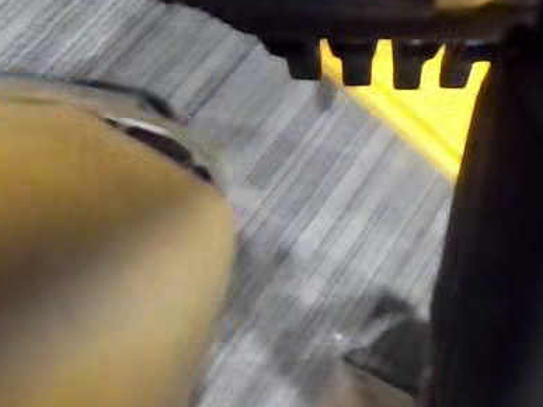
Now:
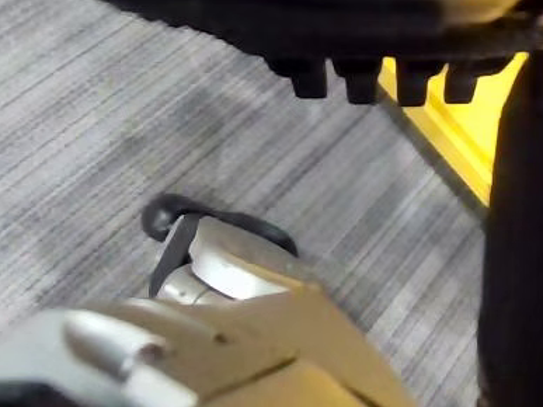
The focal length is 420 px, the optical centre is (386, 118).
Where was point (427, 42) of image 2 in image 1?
on the gripper
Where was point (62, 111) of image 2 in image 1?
out of view
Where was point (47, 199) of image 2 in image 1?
out of view
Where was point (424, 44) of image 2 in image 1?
on the gripper
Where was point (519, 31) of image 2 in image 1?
on the gripper
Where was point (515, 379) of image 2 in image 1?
on the gripper
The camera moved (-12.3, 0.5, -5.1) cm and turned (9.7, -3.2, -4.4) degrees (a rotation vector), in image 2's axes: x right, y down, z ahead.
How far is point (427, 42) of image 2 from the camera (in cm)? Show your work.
In image 1: it moves with the camera, so can't triangulate
Depth ≈ 6.3 cm
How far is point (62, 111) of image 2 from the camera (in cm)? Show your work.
In image 1: out of view, so can't triangulate
Depth ≈ 51.1 cm
